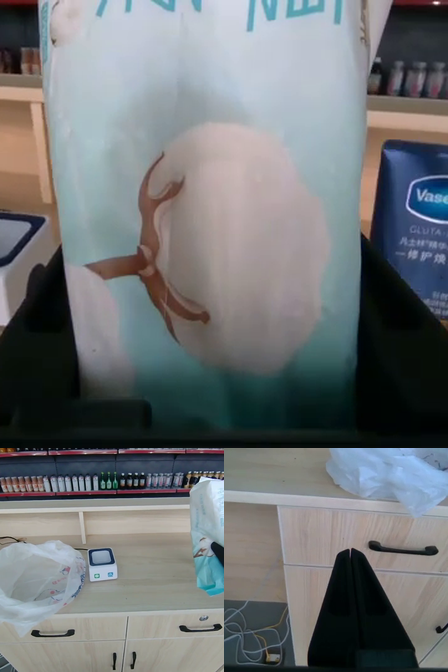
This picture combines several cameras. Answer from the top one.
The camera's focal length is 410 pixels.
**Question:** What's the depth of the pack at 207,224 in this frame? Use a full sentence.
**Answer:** The picture puts the pack at 207,224 at a depth of 7.7 centimetres.

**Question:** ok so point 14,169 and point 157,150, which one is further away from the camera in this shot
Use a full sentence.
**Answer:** Between point 14,169 and point 157,150, the one lying at greater depth is point 14,169.

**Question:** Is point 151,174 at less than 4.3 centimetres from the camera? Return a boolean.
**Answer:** False

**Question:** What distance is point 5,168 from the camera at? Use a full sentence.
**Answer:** The depth at point 5,168 is 72.6 centimetres.

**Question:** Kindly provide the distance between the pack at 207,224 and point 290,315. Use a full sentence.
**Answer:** The distance separating the pack at 207,224 and point 290,315 is roughly 2.4 centimetres.

